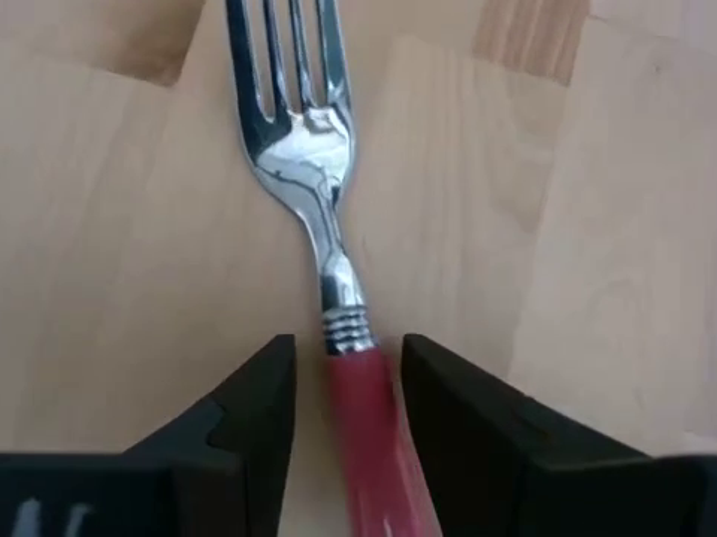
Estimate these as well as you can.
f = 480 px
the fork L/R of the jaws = left
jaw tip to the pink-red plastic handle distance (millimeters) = 32
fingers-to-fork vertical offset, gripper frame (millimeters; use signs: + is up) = +45
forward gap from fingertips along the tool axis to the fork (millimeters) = 15
